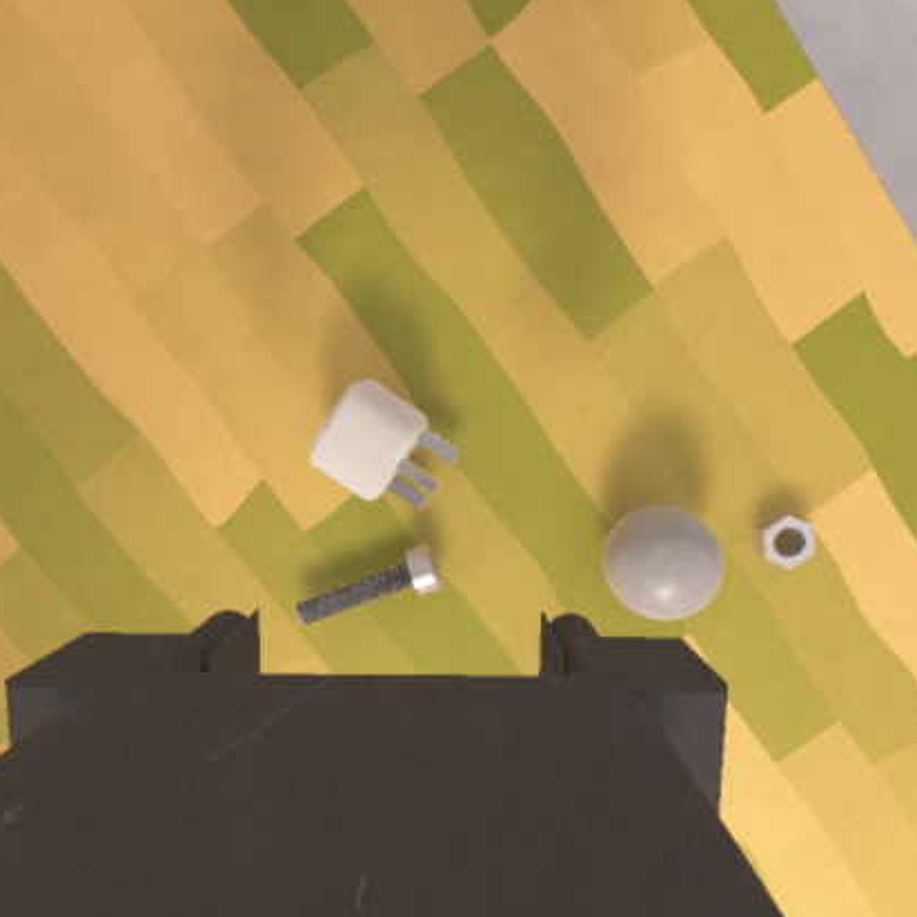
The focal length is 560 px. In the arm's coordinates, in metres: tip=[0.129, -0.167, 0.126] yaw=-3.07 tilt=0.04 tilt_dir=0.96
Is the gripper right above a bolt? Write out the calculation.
Bolt: pixel (377, 586)
Where the gripper would land: (422, 574)
Error right in the image ≈ -0.019 m
Error up in the image ≈ -0.008 m
Image right, in the arm's axes = (cos(yaw), sin(yaw)) = (cos(-3.07), sin(-3.07)) = (-0.997, -0.072)
Image up, in the arm's axes = (-sin(yaw), cos(yaw)) = (0.072, -0.997)
Move = error right * image right + error up * image up = -0.019 * (-0.997, -0.072) + (-0.008) * (0.072, -0.997) = (0.018, 0.009) m
New position = tip + move = (0.129, -0.167) + (0.018, 0.009) = (0.147, -0.158) m
Distance to move = sqrt(0.018^2 + 0.009^2) = 0.02012 m
Lined up (within 0.02 m)? 0.02012 >= 0.02, so no
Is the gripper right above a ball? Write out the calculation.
Ball: pixel (664, 561)
Where the gripper would land: (422, 574)
Error right in the image ≈ 0.084 m
Error up in the image ≈ 0.013 m
Image right, in the arm's axes = (cos(yaw), sin(yaw)) = (cos(-3.07), sin(-3.07)) = (-0.997, -0.072)
Image up, in the arm's axes = (-sin(yaw), cos(yaw)) = (0.072, -0.997)
Move = error right * image right + error up * image up = 0.084 * (-0.997, -0.072) + 0.013 * (0.072, -0.997) = (-0.083, -0.019) m
New position = tip + move = (0.129, -0.167) + (-0.083, -0.019) = (0.046, -0.186) m
Distance to move = sqrt((-0.083)^2 + (-0.019)^2) = 0.085 m
Lined up (within 0.02 m)? 0.085 >= 0.02, so no
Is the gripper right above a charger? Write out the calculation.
Charger: pixel (377, 444)
Where the gripper would land: (422, 574)
Error right in the image ≈ -0.013 m
Error up in the image ≈ 0.052 m
Image right, in the arm's axes = (cos(yaw), sin(yaw)) = (cos(-3.07), sin(-3.07)) = (-0.997, -0.072)
Image up, in the arm's axes = (-sin(yaw), cos(yaw)) = (0.072, -0.997)
Move = error right * image right + error up * image up = -0.013 * (-0.997, -0.072) + 0.052 * (0.072, -0.997) = (0.017, -0.051) m
New position = tip + move = (0.129, -0.167) + (0.017, -0.051) = (0.146, -0.218) m
Distance to move = sqrt(0.017^2 + (-0.051)^2) = 0.054 m
Lined up (within 0.02 m)? 0.054 >= 0.02, so no
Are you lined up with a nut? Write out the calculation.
Nut: pixel (795, 544)
Where the gripper would land: (422, 574)
Error right in the image ≈ 0.150 m
Error up in the image ≈ 0.010 m
Image right, in the arm's axes = (cos(yaw), sin(yaw)) = (cos(-3.07), sin(-3.07)) = (-0.997, -0.072)
Image up, in the arm's axes = (-sin(yaw), cos(yaw)) = (0.072, -0.997)
Move = error right * image right + error up * image up = 0.150 * (-0.997, -0.072) + 0.010 * (0.072, -0.997) = (-0.149, -0.021) m
New position = tip + move = (0.129, -0.167) + (-0.149, -0.021) = (-0.020, -0.188) m
Distance to move = sqrt((-0.149)^2 + (-0.021)^2) = 0.150 m
Lined up (within 0.02 m)? 0.150 >= 0.02, so no
